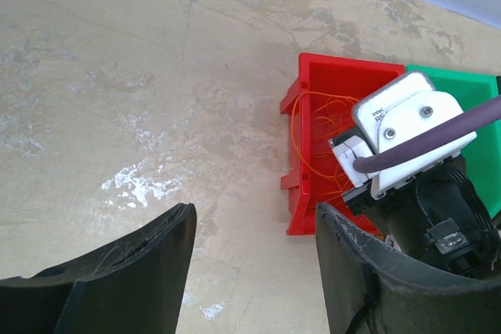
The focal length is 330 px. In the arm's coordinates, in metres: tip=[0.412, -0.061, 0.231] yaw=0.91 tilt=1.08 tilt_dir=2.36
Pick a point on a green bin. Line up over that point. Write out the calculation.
Green bin: pixel (473, 87)
Spot straight below the gripper: (216, 222)
Error right in the image ≈ 0.287 m
Error up in the image ≈ 0.157 m
Image right, in the arm's axes = (cos(yaw), sin(yaw)) = (cos(0.91), sin(0.91)) = (0.614, 0.790)
Image up, in the arm's axes = (-sin(yaw), cos(yaw)) = (-0.790, 0.614)
Move = error right × image right + error up × image up = 0.287 × (0.614, 0.790) + 0.157 × (-0.790, 0.614) = (0.052, 0.323) m
Goal = tip + move = (0.412, -0.061) + (0.052, 0.323) = (0.464, 0.262) m
Distance to move = √(0.052² + 0.323²) = 0.327 m
Lined up to begin with (within 0.02 m)? 0.327 ≥ 0.02, so no
